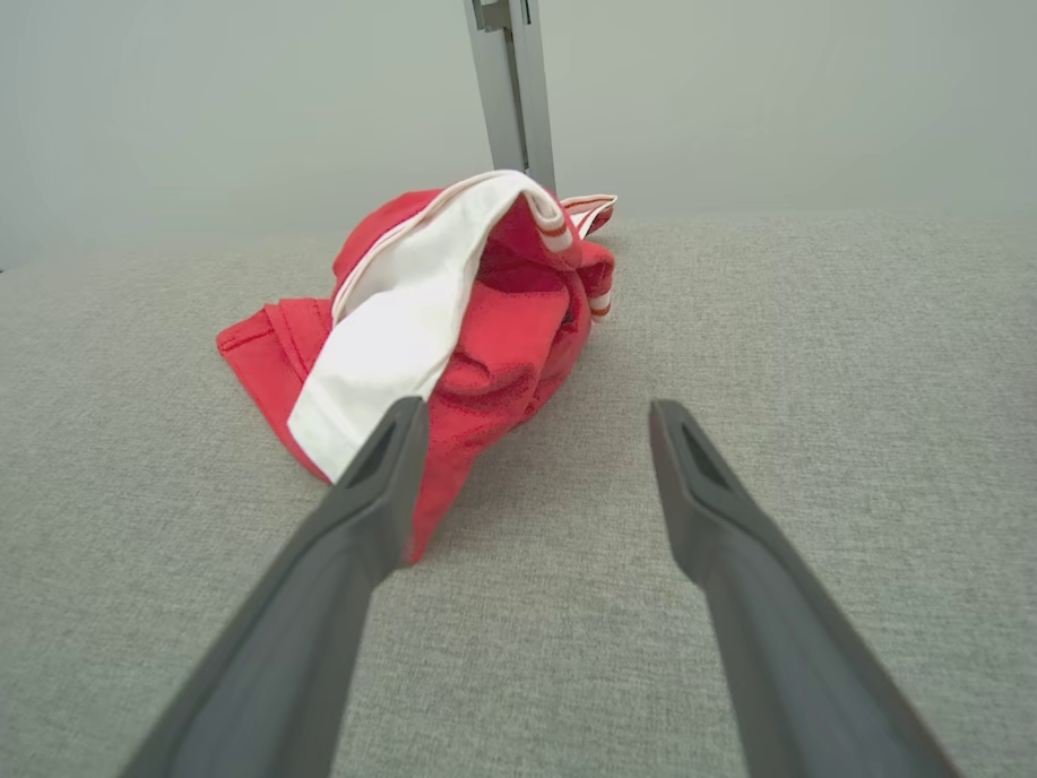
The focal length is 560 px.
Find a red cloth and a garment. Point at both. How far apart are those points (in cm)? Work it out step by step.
Red cloth: pixel (541, 284), depth ≈ 19.2 cm
Garment: pixel (459, 312), depth ≈ 17.4 cm
Difference in the image plane ≈ 2.8 cm
Depth difference = 19.2 - 17.4 = 1.8 cm
Total distance = sqrt(difference in the image plane^2 + depth difference^2) = sqrt(2.8^2 + 1.8^2) = 3.3 cm
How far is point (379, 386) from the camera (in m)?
0.178
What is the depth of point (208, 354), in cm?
31.6
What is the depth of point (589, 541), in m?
0.188
